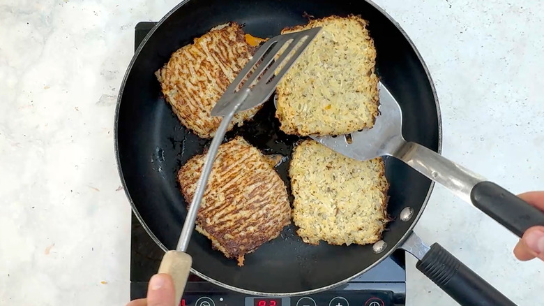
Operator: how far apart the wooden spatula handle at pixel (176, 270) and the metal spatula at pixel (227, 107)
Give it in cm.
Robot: 16.1 centimetres
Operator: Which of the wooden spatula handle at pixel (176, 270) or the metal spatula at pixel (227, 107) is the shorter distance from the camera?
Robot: the wooden spatula handle
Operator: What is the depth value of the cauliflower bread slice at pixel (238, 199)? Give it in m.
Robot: 0.677 metres
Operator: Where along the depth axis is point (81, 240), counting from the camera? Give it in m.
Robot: 0.692 metres
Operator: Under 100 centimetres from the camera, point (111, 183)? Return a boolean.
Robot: true
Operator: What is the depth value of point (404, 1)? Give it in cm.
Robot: 70.7 centimetres
